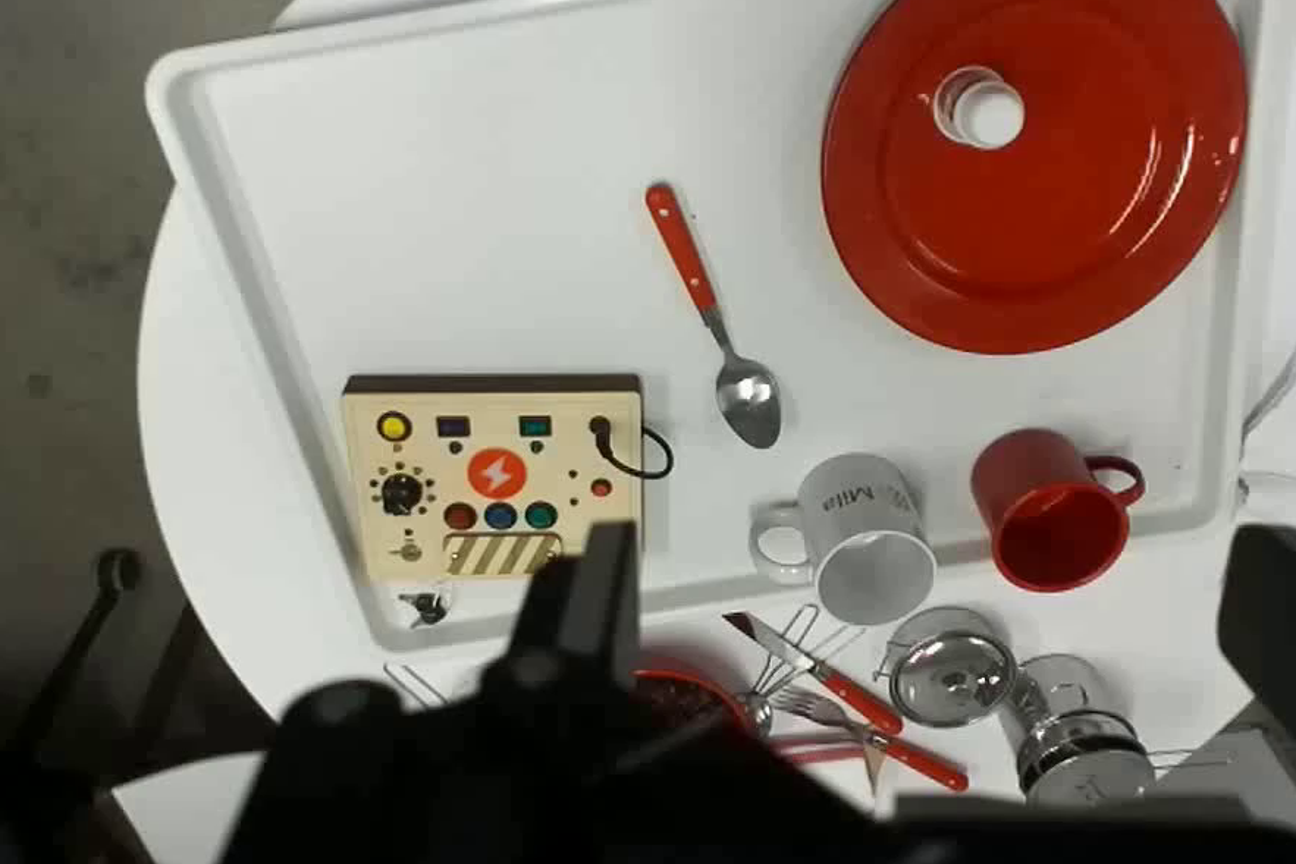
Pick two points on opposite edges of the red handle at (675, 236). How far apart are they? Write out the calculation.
Actual size ~ 8.5 cm
Edges: (654, 186), (705, 309)
Size in the image = sqrt((705 - 654)**2 + (309 - 186)**2) = 133 px
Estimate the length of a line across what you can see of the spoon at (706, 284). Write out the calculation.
Actual size ~ 18.9 cm
Edges: (673, 190), (765, 448)
Size in the image = sqrt((765 - 673)**2 + (448 - 190)**2) = 274 px
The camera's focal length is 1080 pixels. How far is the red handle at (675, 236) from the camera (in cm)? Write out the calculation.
Depth = focal length * actual size / size in the image = 1080 * 8.5 / 133 = 69.0 cm
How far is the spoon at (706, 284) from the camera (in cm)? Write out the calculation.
Depth = focal length * actual size / size in the image = 1080 * 18.9 / 274 = 74.5 cm
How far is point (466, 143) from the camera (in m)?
0.653
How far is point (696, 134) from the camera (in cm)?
65.7
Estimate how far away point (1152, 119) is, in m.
0.649
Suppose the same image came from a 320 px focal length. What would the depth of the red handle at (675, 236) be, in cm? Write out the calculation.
Depth = focal length * actual size / size in the image = 320 * 8.5 / 133 = 20.5 cm
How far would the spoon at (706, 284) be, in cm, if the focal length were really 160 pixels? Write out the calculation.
Depth = focal length * actual size / size in the image = 160 * 18.9 / 274 = 11.0 cm
